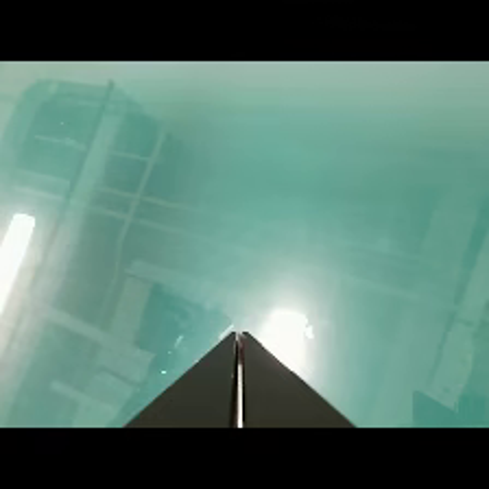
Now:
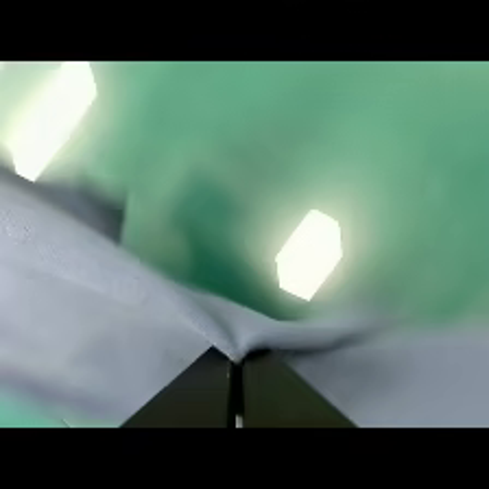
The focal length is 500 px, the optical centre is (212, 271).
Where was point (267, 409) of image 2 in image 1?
on the gripper
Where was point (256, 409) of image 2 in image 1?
on the gripper
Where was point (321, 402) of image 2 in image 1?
on the gripper
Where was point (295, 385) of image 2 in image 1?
on the gripper
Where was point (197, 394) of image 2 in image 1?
on the gripper
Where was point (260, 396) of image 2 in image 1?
on the gripper
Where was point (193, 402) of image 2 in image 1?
on the gripper
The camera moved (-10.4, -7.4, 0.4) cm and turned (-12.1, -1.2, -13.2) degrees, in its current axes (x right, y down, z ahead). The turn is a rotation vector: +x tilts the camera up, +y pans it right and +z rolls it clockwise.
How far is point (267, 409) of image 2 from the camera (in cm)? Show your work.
Same point in image 1: it moves with the camera, so can't triangulate
Depth ≈ 11.1 cm
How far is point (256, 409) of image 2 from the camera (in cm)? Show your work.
Same point in image 1: it moves with the camera, so can't triangulate
Depth ≈ 11.2 cm
